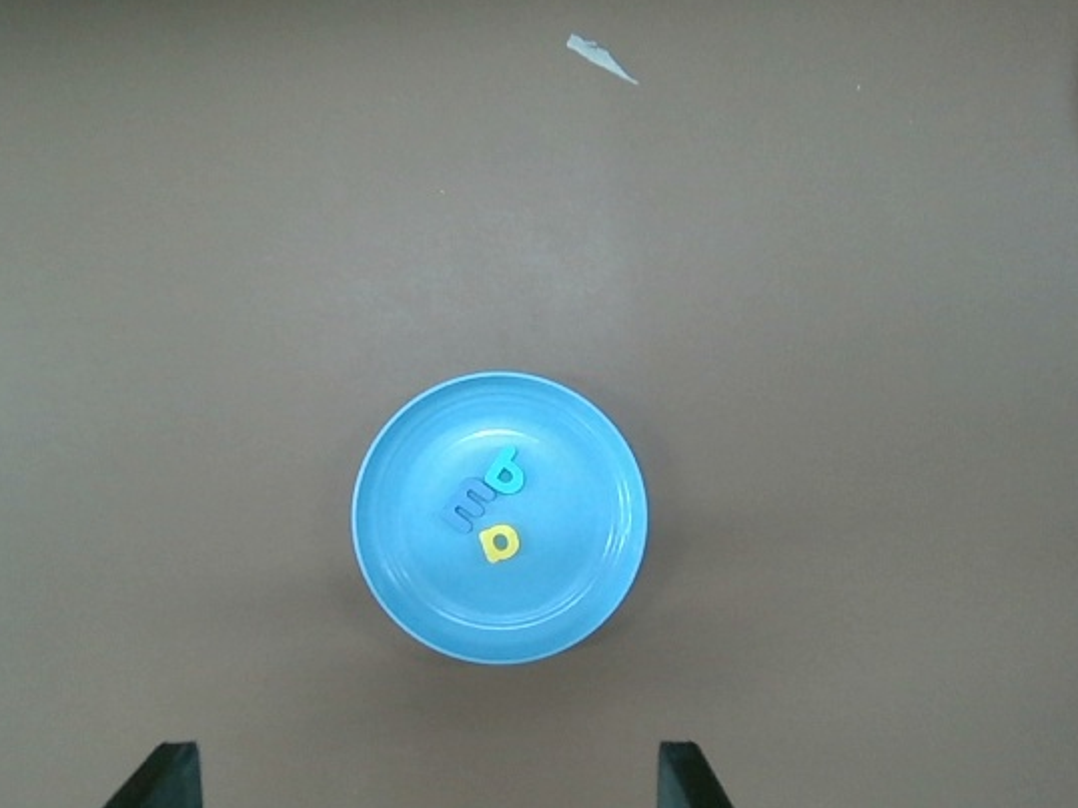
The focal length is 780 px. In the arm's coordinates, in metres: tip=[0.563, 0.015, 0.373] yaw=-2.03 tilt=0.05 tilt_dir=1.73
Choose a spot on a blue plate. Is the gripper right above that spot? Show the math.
Blue plate: at (499, 516)
Going straight down, the gripper lands at: (488, 493)
Error right in the image ~ 0.008 m
Error up in the image ~ -0.016 m
Image right, in the arm's axes = (cos(yaw), sin(yaw)) = (cos(-2.03), sin(-2.03)) = (-0.443, -0.896)
Image up, in the arm's axes = (-sin(yaw), cos(yaw)) = (0.896, -0.443)
Move = error right * image right + error up * image up = 0.008 * (-0.443, -0.896) + (-0.016) * (0.896, -0.443) = (-0.018, 0.000) m
Target = tip + move = (0.563, 0.015) + (-0.018, 0.000) = (0.545, 0.015) m
Length of the move = sqrt((-0.018)**2 + 0.000**2) = 0.018 m
Lined up (within 0.02 m)? 0.018 < 0.02, so yes
